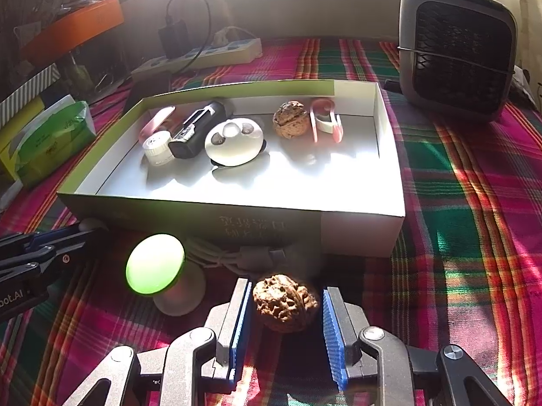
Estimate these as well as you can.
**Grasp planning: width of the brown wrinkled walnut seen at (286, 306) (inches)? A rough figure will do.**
1 inch

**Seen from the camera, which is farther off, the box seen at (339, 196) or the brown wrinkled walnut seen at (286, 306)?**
the box

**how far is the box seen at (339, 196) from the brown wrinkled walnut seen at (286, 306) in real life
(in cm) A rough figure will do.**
8 centimeters

